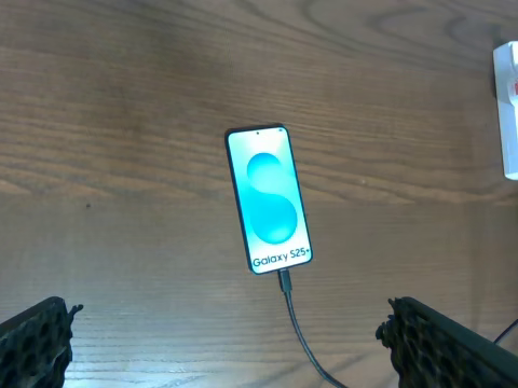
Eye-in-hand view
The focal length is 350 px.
lateral delta fingertips to the phone located at (259, 144)
Give it in centimeters. 3.6 cm right
Would the phone located at (259, 144) remain out ahead of the end effector after it moves 21 cm forward? yes
